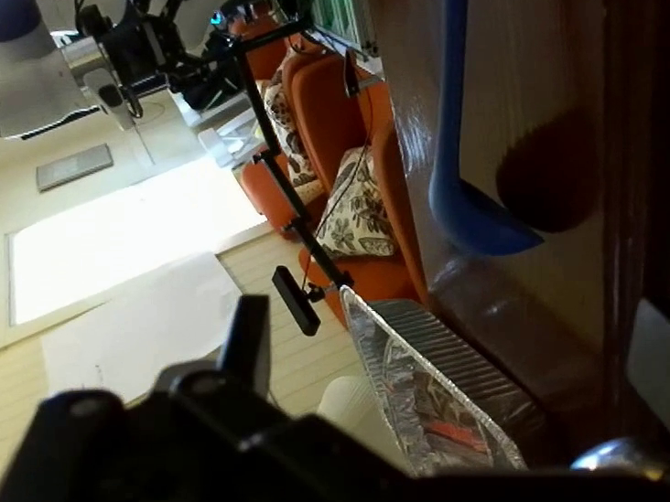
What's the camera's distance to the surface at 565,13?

0.33 m

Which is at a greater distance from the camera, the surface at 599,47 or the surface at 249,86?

The surface at 249,86

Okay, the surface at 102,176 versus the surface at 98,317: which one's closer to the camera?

The surface at 98,317

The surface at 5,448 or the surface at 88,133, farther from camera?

The surface at 88,133

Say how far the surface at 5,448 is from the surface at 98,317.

0.57 m

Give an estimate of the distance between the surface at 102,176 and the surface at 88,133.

0.48 m

